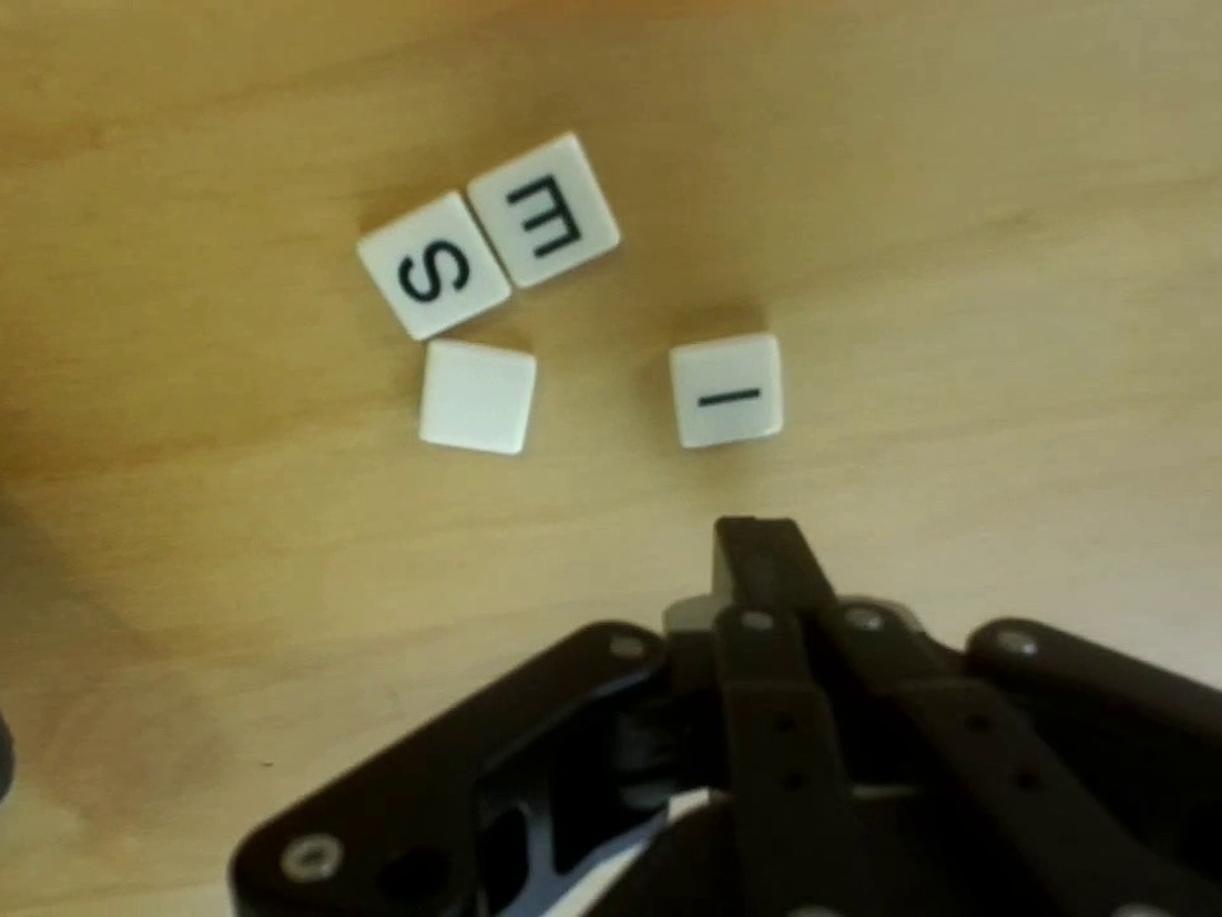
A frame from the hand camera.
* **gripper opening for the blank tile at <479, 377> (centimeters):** 1.8
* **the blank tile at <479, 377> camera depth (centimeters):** 16.1
